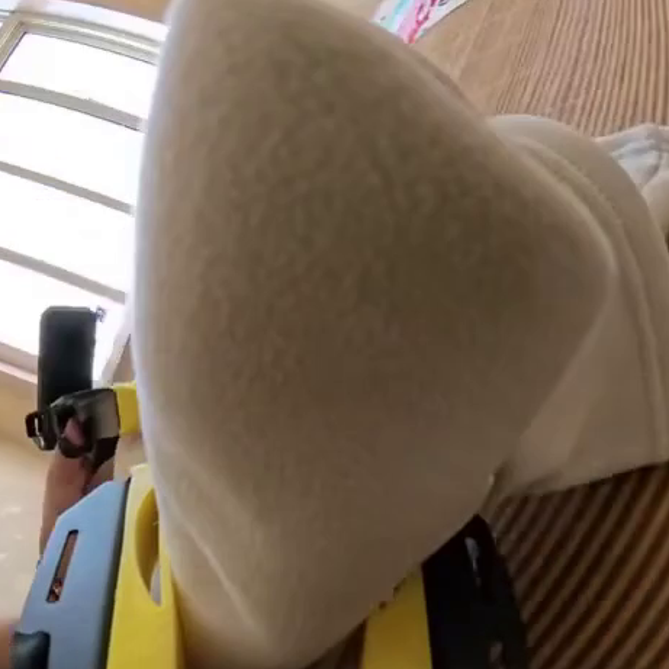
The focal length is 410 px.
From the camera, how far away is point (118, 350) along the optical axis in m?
2.101

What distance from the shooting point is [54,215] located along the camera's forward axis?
7.014 feet

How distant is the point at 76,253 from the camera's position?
217.9 cm

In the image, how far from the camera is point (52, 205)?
6.985ft

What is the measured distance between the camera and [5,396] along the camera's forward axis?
6.815 ft
